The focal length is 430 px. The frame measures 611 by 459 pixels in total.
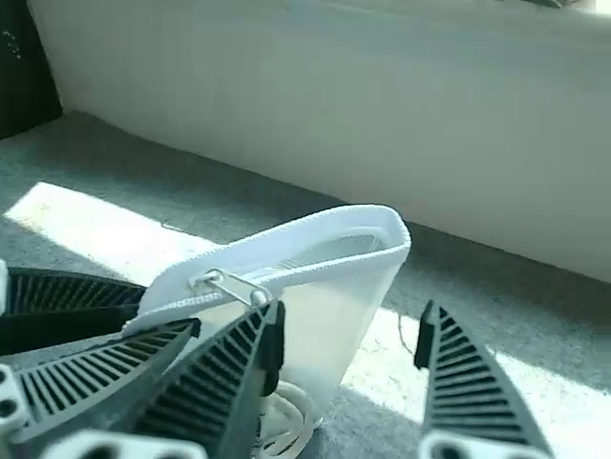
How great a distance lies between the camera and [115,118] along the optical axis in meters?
0.704

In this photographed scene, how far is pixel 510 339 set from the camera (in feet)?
1.366

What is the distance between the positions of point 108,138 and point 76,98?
10.8 centimetres

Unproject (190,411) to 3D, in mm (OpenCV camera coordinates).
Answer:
(-25, 36, 86)

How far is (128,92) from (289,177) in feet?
0.942

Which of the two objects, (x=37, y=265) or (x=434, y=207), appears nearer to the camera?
(x=37, y=265)

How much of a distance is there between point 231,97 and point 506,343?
1.463 feet

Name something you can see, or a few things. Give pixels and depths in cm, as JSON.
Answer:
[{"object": "white wall", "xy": [382, 105], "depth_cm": 49.9}, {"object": "pouch", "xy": [328, 278], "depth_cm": 18.9}]

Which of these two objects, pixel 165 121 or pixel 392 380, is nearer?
pixel 392 380

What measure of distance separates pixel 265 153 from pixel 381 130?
0.576 feet

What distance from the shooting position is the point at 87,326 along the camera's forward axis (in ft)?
0.590

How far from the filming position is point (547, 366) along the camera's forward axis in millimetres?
396

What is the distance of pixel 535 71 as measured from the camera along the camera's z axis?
419 millimetres

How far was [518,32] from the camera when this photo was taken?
0.405 metres

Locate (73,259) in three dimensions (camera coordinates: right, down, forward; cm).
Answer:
(-25.8, 3.1, 45.6)

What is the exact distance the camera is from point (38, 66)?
70.6cm

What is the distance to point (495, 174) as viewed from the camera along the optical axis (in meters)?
0.489

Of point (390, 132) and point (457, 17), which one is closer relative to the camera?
point (457, 17)
